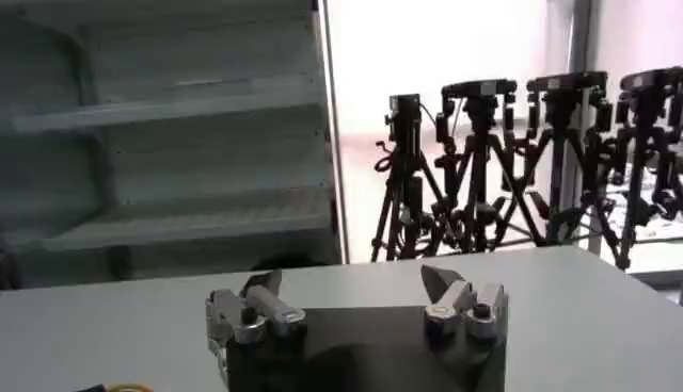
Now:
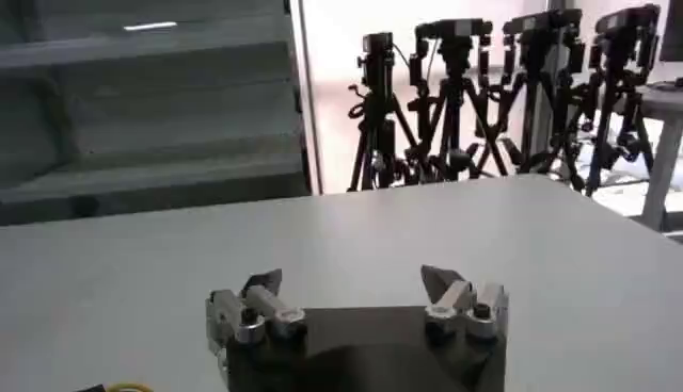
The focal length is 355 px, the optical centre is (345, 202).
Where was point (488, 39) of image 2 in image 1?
[512, 97]
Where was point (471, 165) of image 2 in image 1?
[498, 219]
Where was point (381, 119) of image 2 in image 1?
[408, 176]
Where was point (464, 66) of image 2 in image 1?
[490, 123]
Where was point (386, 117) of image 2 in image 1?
[414, 174]
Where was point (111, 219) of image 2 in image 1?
[151, 283]
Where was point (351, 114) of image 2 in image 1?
[378, 167]
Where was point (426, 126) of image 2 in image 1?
[452, 181]
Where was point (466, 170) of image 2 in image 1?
[494, 224]
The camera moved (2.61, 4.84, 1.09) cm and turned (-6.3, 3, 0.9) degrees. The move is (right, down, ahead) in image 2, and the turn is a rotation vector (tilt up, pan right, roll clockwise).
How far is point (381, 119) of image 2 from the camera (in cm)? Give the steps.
Same point in image 1: (408, 176)
Lens distortion: small
Corrected for the turn = (408, 176) rotated by (6.3, -3, -0.9) degrees = (389, 136)
Disparity in y = 136 - 119 = 17 px
Pixels from centre = 136 - 202 = -66 px
Depth = (focal length * move down - pixels from centre * move ahead) / disparity = (355 * 4.84 - (-66) * 1.09) / 17 = (1718.2 - (-71.94)) / 17 = 1790.14 / 17 = 105.3 cm
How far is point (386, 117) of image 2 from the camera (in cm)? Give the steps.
Same point in image 1: (414, 174)
Lens distortion: small
Corrected for the turn = (414, 174) rotated by (6.3, -3, -0.9) degrees = (395, 134)
Disparity in y = 134 - 117 = 17 px
Pixels from centre = 134 - 202 = -68 px
Depth = (focal length * move down - pixels from centre * move ahead) / disparity = (355 * 4.84 - (-68) * 1.09) / 17 = (1718.2 - (-74.12)) / 17 = 1792.32 / 17 = 105.4 cm
